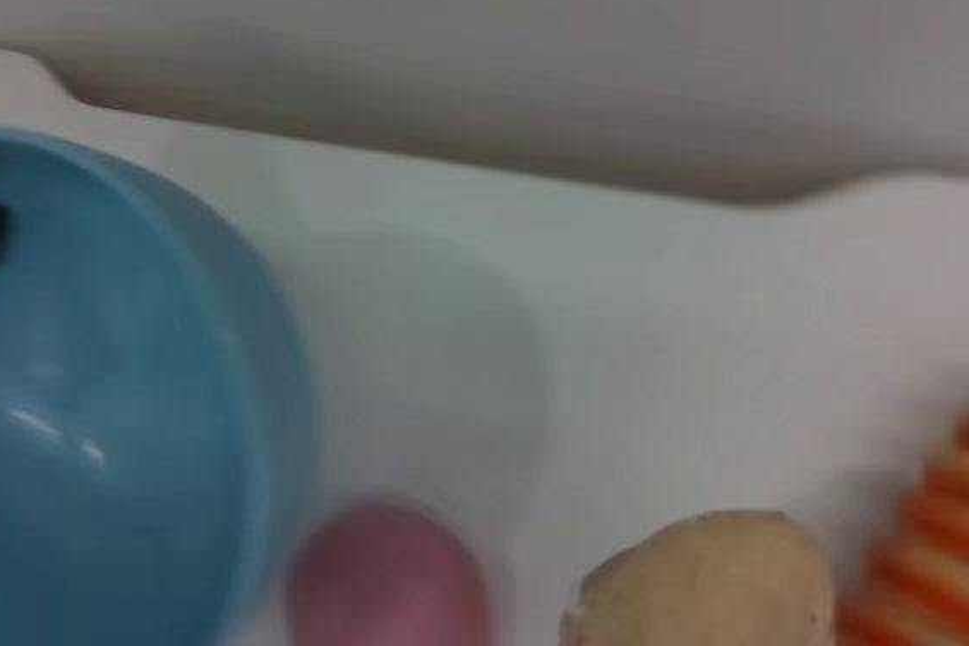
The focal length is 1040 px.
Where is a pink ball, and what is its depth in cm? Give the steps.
Pixel: (379, 578)
Edge pixels: (292, 574), (479, 574)
Apparent span = 479 − 292 = 187 px
True span ≈ 5.7 cm
Distance = focal length × true span ÷ apparent span = 1040 × 5.7 ÷ 187 = 31.7 cm
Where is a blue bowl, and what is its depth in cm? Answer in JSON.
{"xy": [95, 410], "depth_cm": 33.9}
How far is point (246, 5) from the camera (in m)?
0.411
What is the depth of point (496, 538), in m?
0.345
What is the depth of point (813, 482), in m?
0.329
